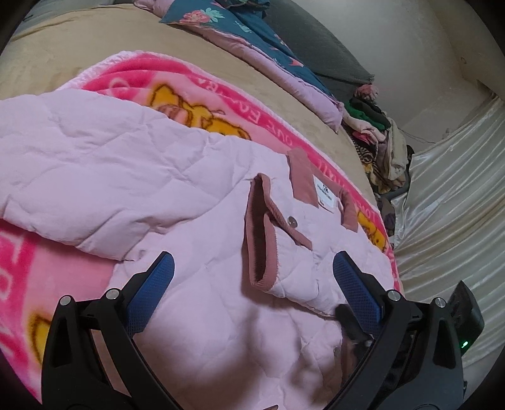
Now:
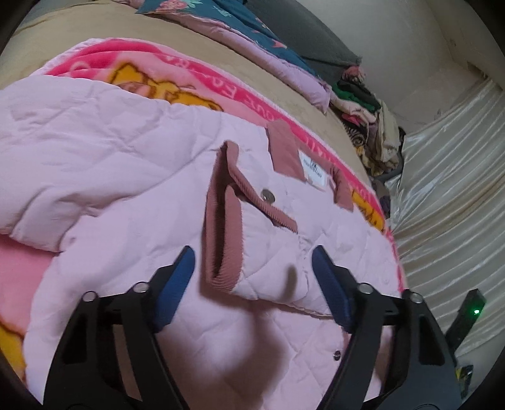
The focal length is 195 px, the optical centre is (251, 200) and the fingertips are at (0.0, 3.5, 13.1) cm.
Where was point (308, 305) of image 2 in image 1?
[317, 305]
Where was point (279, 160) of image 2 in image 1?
[298, 187]
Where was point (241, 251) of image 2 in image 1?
[276, 263]
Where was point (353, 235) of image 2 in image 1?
[356, 252]
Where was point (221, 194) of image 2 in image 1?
[257, 219]
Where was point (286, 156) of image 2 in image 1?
[304, 183]
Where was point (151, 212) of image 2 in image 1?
[207, 232]
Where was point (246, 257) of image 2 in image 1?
[280, 267]
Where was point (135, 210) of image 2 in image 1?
[194, 230]
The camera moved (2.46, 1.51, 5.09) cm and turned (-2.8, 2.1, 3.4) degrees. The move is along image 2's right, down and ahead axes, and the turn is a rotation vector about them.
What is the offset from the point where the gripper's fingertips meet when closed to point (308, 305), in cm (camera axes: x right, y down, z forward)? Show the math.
In image 1: (317, 305)
Lens distortion: too large to triangulate
Estimated depth ≈ 14.3 cm
Right of the camera ≈ 4.8 cm
Down from the camera ≈ 8.9 cm
From the fingertips = (right, down, depth) − fingertips = (4.8, 8.9, 14.3) − (0.0, 3.5, 13.1) = (4.8, 5.4, 1.2) cm
If I closed now, would that point be between the fingertips? no
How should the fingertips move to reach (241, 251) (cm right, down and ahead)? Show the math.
In image 1: (276, 263)
Lens distortion: too large to triangulate
Estimated depth ≈ 11.1 cm
Right of the camera = (x − centre x) × depth ÷ focal length = (241 − 251) × 11.1 ÷ 195 = -0.6 cm
Down from the camera = (y − centre y) × depth ÷ focal length = (251 − 200) × 11.1 ÷ 195 = 2.9 cm
From the fingertips = (right, down, depth) − fingertips = (-0.6, 2.9, 11.1) − (0.0, 3.5, 13.1) = (-0.6, -0.6, -2.0) cm
If I closed now, would that point be between the fingertips? yes
